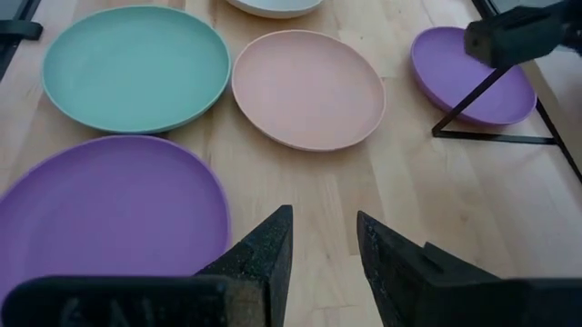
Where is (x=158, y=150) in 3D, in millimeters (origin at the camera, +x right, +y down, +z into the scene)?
(-134, -16, 297)

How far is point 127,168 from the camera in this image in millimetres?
295

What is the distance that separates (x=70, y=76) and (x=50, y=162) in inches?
4.47

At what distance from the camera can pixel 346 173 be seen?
0.340 meters

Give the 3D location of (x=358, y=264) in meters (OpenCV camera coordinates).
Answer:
(0.066, 0.097, 0.291)

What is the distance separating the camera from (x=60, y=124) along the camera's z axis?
0.313m

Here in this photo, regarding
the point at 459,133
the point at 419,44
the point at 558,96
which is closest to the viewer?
the point at 558,96

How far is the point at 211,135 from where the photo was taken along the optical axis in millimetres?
335

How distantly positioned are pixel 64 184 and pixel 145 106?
11.4 centimetres

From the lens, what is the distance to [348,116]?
0.381 meters

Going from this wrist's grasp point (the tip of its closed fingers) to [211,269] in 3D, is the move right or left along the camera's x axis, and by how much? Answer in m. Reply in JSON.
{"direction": "left", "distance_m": 0.028}

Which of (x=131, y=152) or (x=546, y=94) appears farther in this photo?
(x=131, y=152)

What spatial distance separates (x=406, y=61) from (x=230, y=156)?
31.4cm

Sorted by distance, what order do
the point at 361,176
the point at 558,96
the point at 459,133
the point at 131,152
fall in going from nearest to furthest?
1. the point at 558,96
2. the point at 131,152
3. the point at 361,176
4. the point at 459,133

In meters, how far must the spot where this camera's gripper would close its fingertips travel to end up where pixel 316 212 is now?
0.204

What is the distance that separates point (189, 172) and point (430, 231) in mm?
262

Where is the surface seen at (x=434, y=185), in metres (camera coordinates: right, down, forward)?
(0.169, 0.023, 0.350)

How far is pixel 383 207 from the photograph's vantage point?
0.326 m

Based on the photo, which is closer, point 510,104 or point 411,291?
point 411,291

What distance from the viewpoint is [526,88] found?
436 millimetres

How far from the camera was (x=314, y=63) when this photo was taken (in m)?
0.420

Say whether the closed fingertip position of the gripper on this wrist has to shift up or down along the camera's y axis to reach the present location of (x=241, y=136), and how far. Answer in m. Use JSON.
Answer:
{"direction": "up", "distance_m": 0.053}

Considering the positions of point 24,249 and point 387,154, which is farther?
point 387,154

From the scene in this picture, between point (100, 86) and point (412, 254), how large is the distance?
386mm

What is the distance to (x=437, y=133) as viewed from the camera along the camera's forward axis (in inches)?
15.12

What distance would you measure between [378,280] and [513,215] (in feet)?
1.166

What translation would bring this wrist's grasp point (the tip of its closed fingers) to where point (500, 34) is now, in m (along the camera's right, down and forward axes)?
(0.122, -0.102, 0.078)
